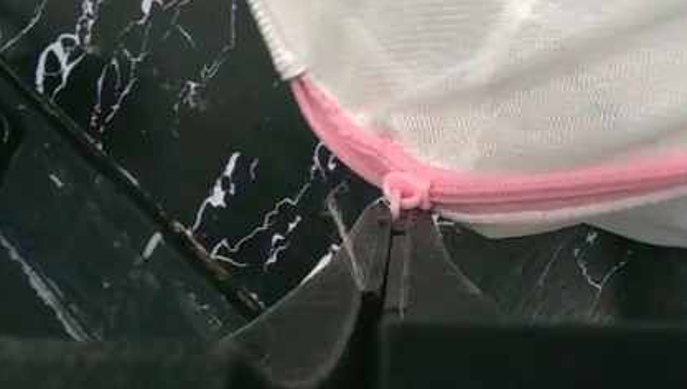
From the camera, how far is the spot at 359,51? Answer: Somewhere near 5.6 inches.
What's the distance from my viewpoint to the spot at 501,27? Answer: Maybe 5.0 inches.
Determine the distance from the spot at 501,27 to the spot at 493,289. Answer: I'd say 5.8 inches.
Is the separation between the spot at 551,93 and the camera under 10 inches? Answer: Yes
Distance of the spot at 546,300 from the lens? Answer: 9.8 inches or so.
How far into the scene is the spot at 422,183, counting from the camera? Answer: Approximately 5.4 inches.
